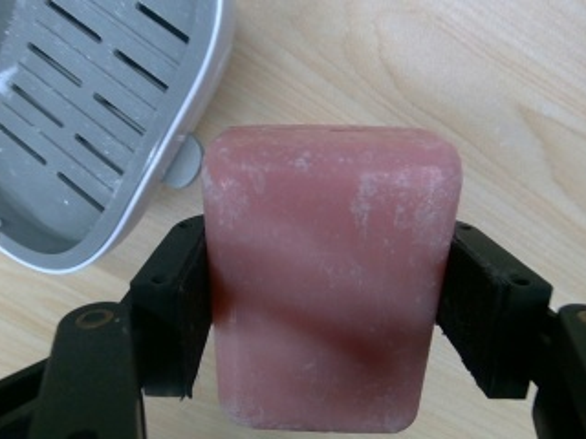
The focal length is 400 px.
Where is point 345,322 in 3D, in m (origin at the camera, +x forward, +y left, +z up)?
(0.086, -0.011, -0.022)

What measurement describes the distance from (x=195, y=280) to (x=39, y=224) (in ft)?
0.329

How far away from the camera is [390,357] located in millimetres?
88

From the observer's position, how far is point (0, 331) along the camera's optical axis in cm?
20.7

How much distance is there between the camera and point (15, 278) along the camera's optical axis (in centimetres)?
19.6

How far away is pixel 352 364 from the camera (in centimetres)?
8.9

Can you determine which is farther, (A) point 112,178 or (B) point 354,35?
(B) point 354,35

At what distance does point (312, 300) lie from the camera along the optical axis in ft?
0.277

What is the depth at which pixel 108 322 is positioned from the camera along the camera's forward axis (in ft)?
0.219

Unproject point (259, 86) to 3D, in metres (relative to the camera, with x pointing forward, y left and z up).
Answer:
(0.164, 0.014, 0.055)

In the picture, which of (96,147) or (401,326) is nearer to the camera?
(401,326)

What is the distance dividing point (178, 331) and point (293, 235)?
0.028 meters

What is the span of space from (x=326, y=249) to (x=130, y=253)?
0.139m

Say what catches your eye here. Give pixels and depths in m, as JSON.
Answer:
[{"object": "pink soap bar", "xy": [330, 275], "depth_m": 0.082}]

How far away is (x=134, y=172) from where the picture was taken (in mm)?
118

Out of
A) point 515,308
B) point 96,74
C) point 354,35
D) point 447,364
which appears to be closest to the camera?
point 515,308

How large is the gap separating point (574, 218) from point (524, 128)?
0.164ft

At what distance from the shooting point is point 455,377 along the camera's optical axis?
21.2cm
